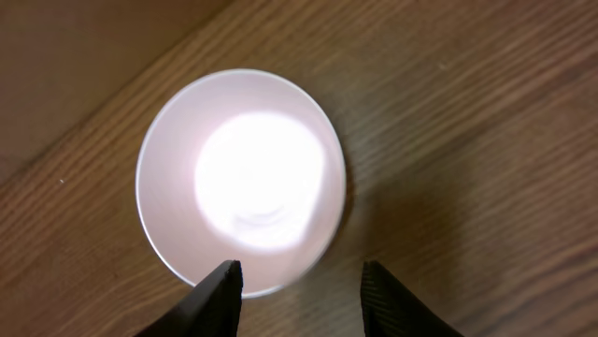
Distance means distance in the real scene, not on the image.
Q: how far away is the spot at (358,213) from the spot at (140,85)
A: 190 mm
Q: I'm checking: the spot at (506,176) further than 300 mm from the camera?
A: No
Q: Can you tell how far the spot at (558,220) is from the camera?
A: 164 mm
Q: distance from camera to the spot at (358,213)?
A: 189 mm
Q: Distance of the spot at (294,220) from the lens?
A: 193 mm
Q: distance the spot at (433,199) and the spot at (558,220)
A: 64 mm
